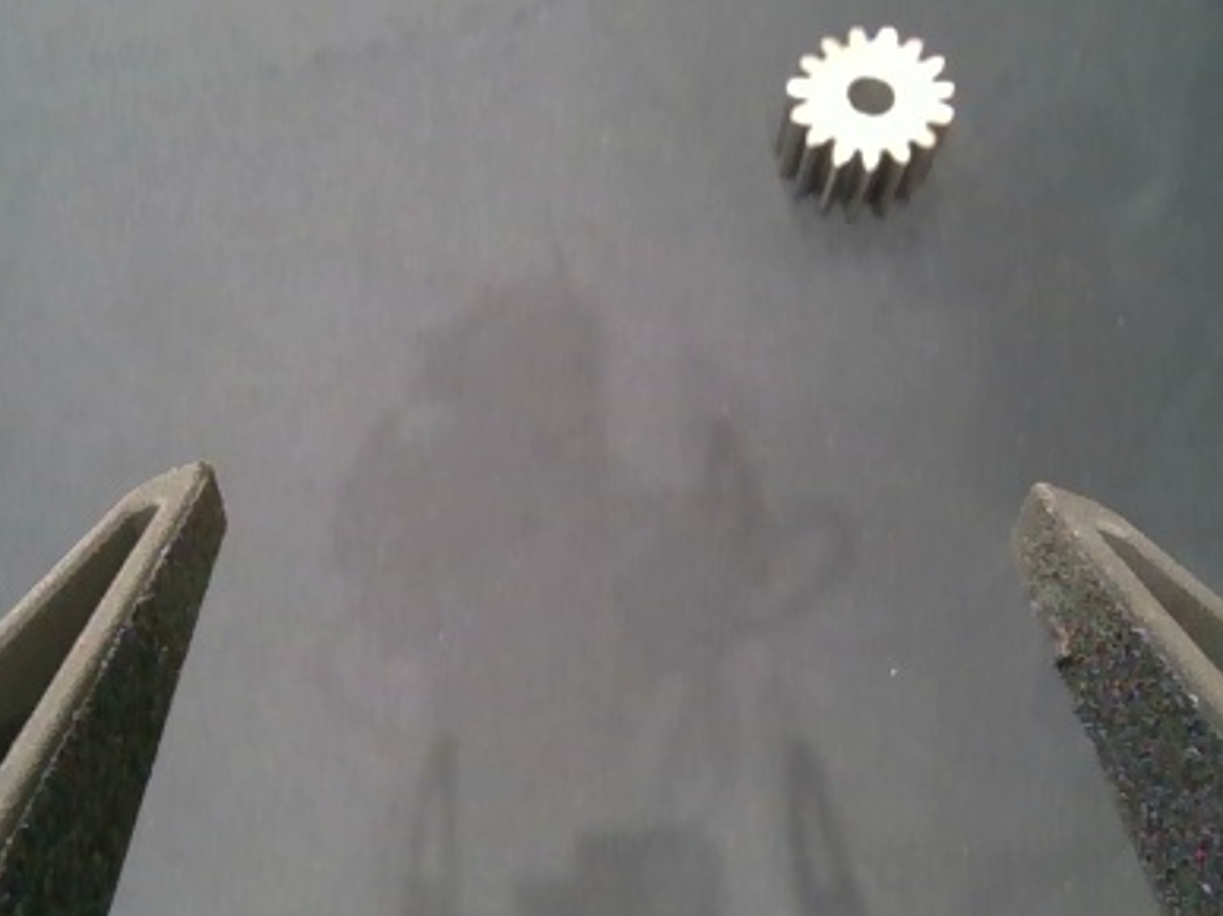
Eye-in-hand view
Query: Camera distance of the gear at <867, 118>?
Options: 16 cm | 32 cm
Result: 32 cm
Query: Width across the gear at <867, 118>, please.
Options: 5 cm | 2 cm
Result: 5 cm
